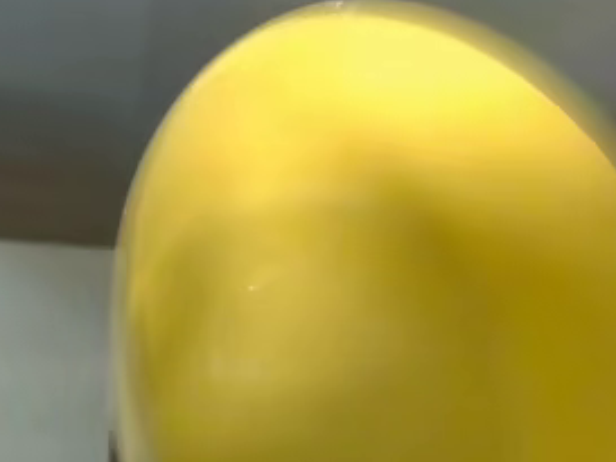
Q1. Checking: how far is the spot at pixel 5,145 from my camera right now?
A. 20.4 cm B. 36.4 cm
A1. A.

Q2. the depth at the spot at pixel 41,363?
A. 19.4 cm B. 5.0 cm C. 9.9 cm D. 2.6 cm
A2. A.

Q3. Which has the lower depth value, the spot at pixel 46,138 or the spot at pixel 610,5?
A. the spot at pixel 610,5 B. the spot at pixel 46,138
A3. B.

Q4. The spot at pixel 59,174 — depth?
A. 20.6 cm B. 11.4 cm
A4. A.

